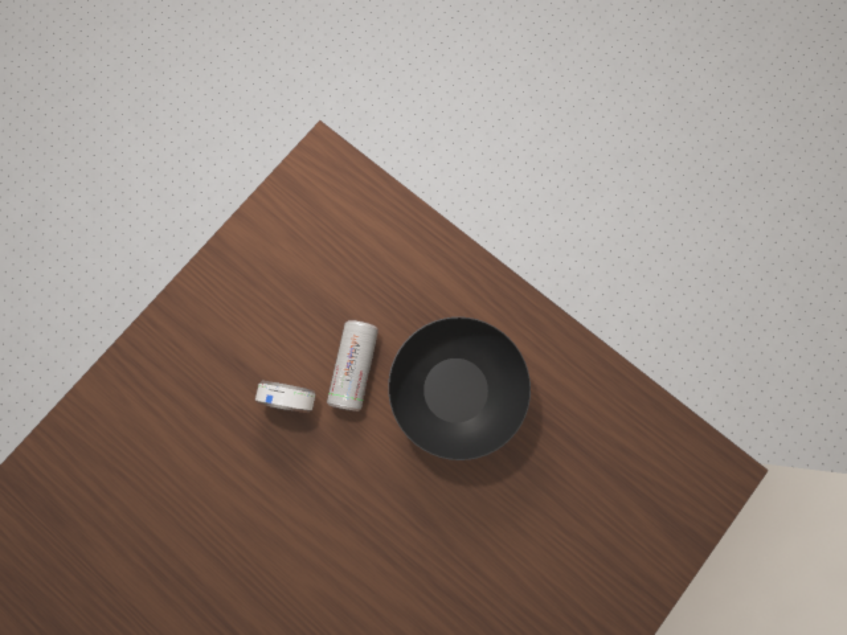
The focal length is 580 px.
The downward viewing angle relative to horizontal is 80 degrees.
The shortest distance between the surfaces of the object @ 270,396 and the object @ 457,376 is 117 mm.
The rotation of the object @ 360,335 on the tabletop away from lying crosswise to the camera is 79 degrees.
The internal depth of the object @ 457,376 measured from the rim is 87 mm.
